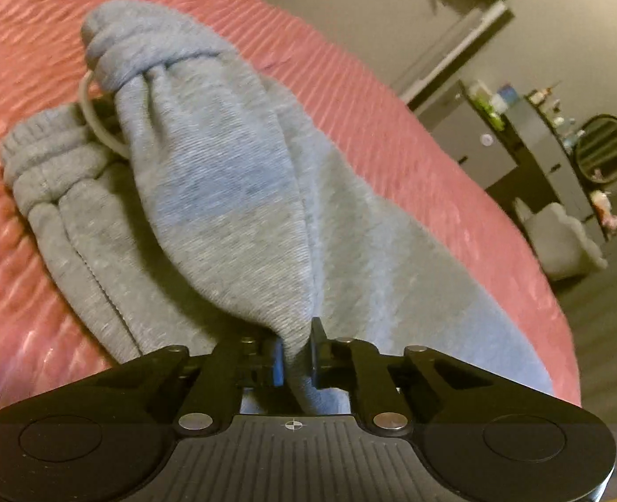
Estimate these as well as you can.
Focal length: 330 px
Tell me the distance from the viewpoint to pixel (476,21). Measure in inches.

43.8in.

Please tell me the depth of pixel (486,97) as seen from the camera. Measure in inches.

53.9in.

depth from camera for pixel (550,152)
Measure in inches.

45.8in.

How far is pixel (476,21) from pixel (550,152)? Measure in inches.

27.2in.

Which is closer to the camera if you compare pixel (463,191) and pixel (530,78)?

Pixel (463,191).

